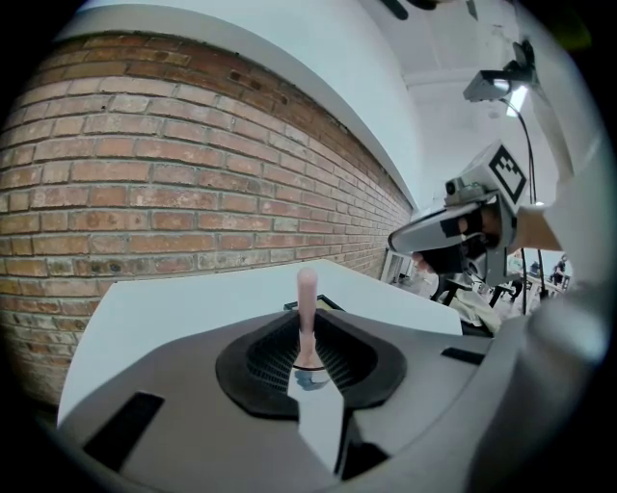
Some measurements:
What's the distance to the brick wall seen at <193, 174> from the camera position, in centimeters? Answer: I'd say 29.4 centimeters.
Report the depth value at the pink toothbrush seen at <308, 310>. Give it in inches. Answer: 4.0 inches or so.
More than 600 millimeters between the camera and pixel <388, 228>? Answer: yes
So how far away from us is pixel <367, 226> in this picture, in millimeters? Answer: Pixel <367, 226> sits about 1048 millimeters away.
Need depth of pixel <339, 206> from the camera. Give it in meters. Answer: 0.737 meters from the camera.
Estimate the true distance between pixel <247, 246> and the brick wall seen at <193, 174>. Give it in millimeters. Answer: They're about 258 millimeters apart.
